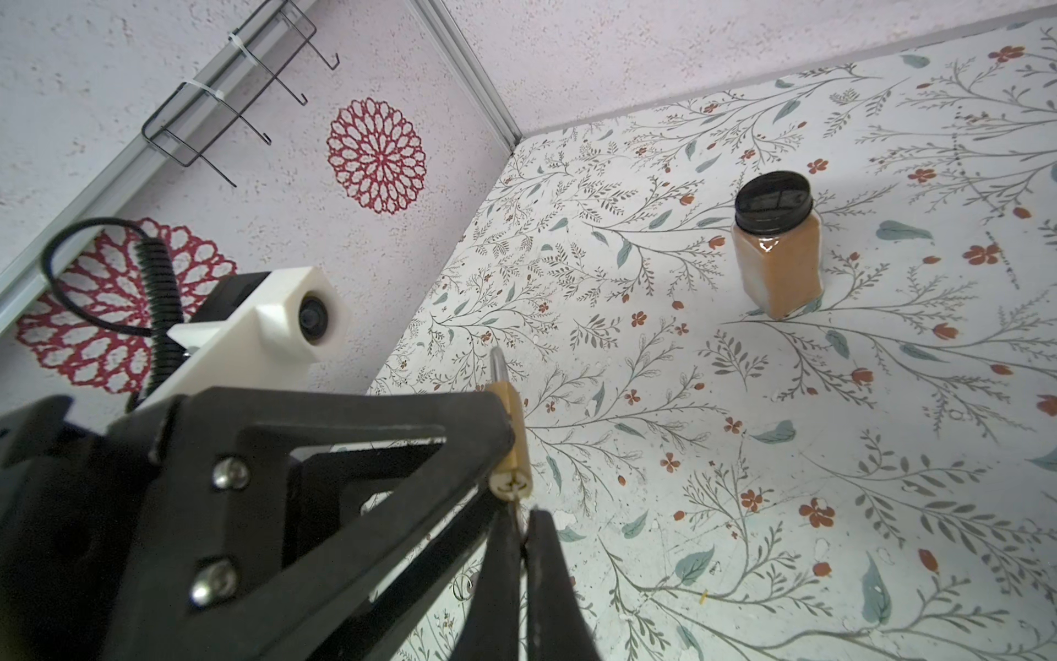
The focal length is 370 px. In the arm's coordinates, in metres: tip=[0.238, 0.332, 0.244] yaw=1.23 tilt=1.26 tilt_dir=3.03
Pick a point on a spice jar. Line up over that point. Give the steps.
Spice jar: pixel (776, 218)
Spot straight below the gripper: (725, 608)
Offset right in the picture ≈ 0.114 m
Offset up in the picture ≈ 0.175 m
Picture right, in the arm's axes = (cos(yaw), sin(yaw)) = (cos(1.23), sin(1.23)) = (0.334, 0.942)
Picture up, in the arm's axes = (-sin(yaw), cos(yaw)) = (-0.942, 0.334)
Move = offset right · picture right + offset up · picture up = 0.114 · (0.334, 0.942) + 0.175 · (-0.942, 0.334) = (-0.127, 0.166) m
Target = tip + move = (0.238, 0.332) + (-0.127, 0.166) = (0.111, 0.498) m
Length of the move = √((-0.127)² + 0.166²) = 0.209 m
Lined up before the move (within 0.02 m)? 0.209 ≥ 0.02, so no
